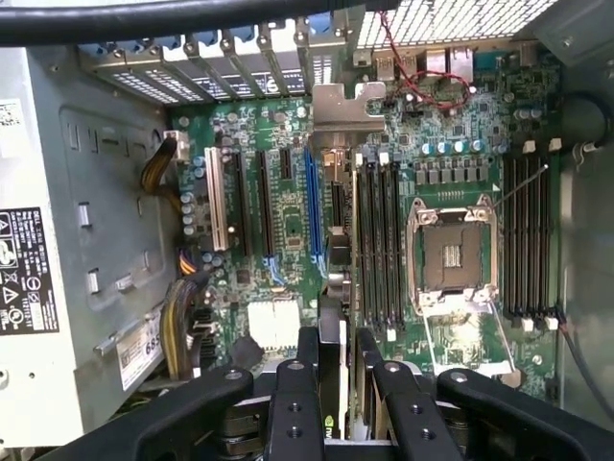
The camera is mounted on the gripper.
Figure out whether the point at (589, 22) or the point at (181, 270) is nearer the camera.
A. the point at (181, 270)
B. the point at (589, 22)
B
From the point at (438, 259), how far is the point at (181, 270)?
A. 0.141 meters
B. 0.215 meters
B
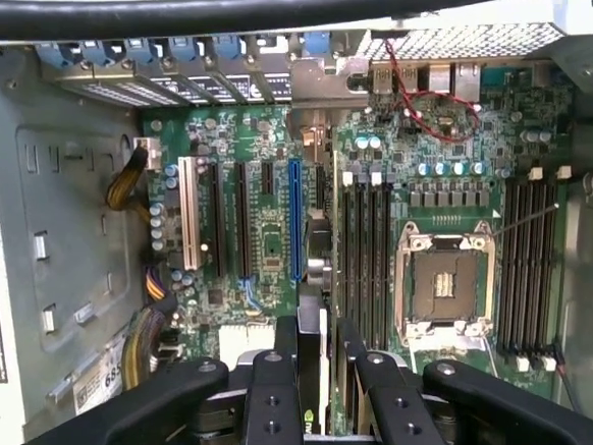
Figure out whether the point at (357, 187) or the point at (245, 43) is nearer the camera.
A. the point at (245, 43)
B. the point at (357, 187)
A
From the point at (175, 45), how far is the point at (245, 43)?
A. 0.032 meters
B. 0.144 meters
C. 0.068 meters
A
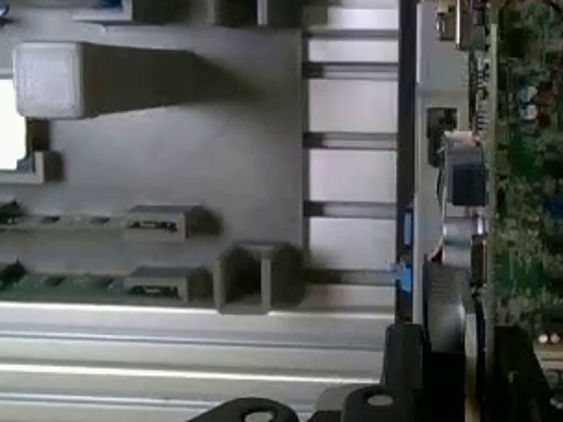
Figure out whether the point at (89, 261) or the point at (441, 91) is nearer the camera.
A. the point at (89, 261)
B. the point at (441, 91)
B
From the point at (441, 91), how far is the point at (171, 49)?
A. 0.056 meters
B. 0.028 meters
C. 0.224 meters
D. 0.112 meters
C
